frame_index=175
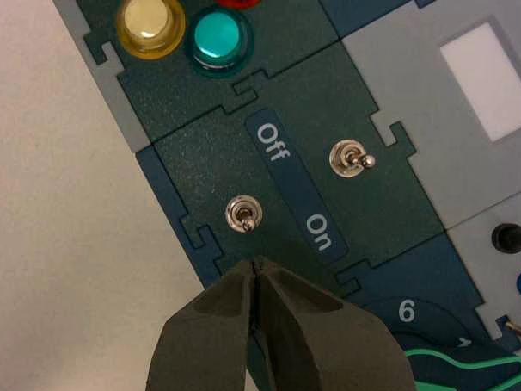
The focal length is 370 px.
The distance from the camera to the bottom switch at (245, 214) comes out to 6.6 inches.
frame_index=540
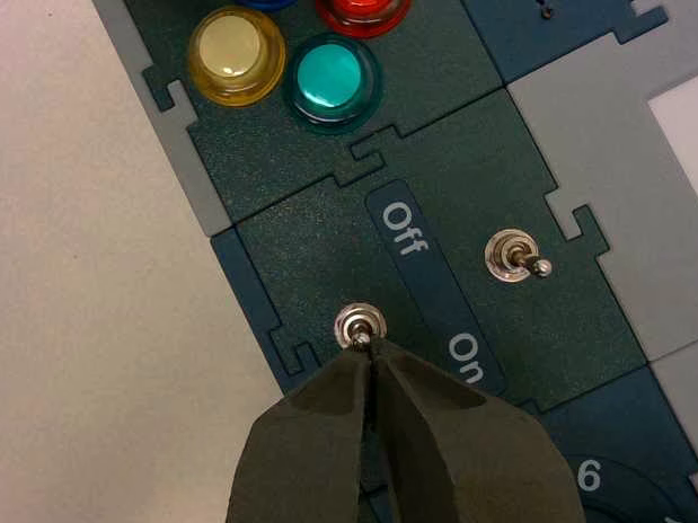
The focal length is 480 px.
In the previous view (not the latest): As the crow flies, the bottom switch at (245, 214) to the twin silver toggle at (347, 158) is 2.0 inches.
